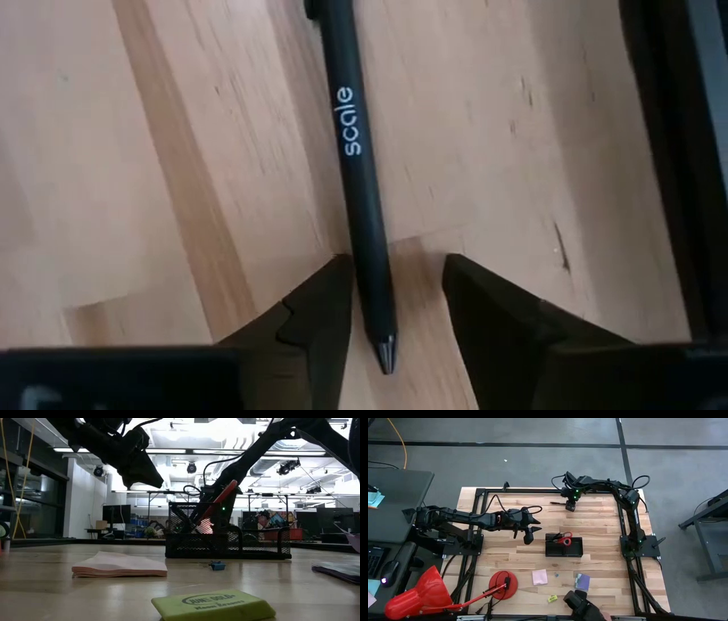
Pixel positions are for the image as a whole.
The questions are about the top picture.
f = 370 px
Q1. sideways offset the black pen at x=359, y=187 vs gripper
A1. My estimate is 1.3 centimeters left.

